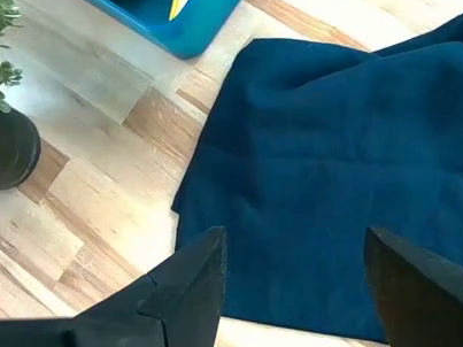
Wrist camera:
- fingertips to the navy cloth seen at column 372, row 167 (millimetres): 161
